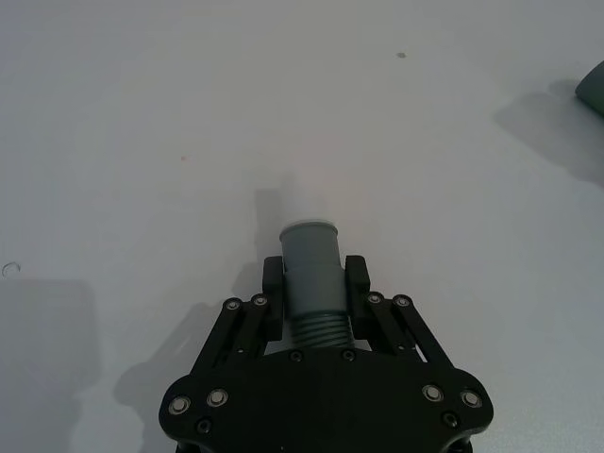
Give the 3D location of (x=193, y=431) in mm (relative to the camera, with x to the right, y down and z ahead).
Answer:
(-26, 49, 88)

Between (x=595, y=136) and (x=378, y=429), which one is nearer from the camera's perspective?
(x=378, y=429)

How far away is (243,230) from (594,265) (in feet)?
0.586

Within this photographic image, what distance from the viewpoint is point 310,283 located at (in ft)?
0.496

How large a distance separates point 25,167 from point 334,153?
5.82 inches

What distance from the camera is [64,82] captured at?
0.195 meters

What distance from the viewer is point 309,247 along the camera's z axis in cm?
15.7

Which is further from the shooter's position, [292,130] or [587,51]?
[587,51]

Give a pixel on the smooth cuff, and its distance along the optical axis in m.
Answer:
(310, 241), 0.158 m

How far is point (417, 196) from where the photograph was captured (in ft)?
0.624

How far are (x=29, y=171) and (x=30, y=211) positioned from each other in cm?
2.2

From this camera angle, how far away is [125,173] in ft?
0.579

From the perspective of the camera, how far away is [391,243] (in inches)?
6.92

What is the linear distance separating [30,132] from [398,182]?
0.184 meters

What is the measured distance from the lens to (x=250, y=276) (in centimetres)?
16.4

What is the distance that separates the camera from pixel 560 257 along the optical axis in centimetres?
18.9

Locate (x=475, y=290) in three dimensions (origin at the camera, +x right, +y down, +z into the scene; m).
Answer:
(0.081, 0.029, 0.172)

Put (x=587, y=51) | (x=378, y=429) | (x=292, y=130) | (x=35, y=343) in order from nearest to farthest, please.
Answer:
(x=378, y=429), (x=35, y=343), (x=292, y=130), (x=587, y=51)
